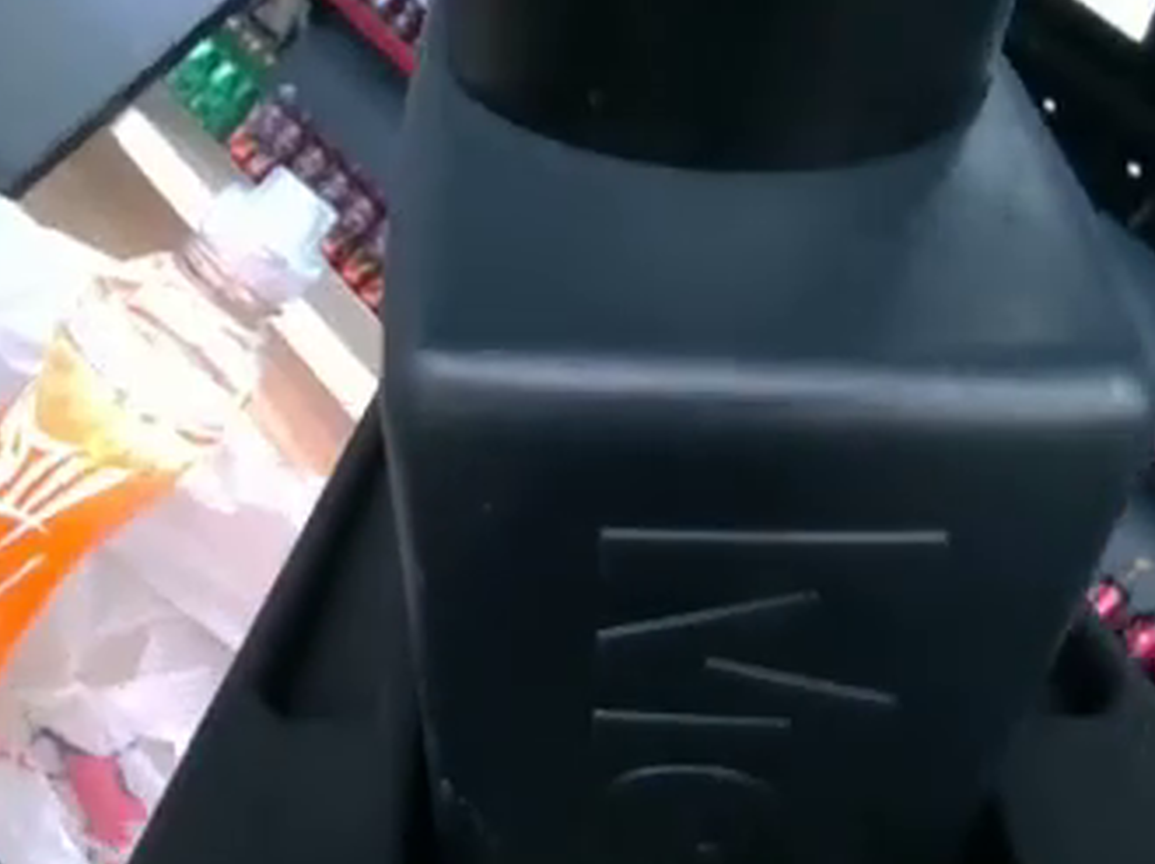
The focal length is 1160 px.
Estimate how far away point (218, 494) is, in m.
0.456
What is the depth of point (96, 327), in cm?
36.1
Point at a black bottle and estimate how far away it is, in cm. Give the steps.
Position in the image: (771, 414)
Edges: (383, 388), (1149, 388)
Apparent span = 1149 − 383 = 766 px
True span ≈ 3.5 cm
Distance from the camera = focal length × true span / apparent span = 1160 × 3.5 / 766 = 5.3 cm
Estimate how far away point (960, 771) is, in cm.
6.9
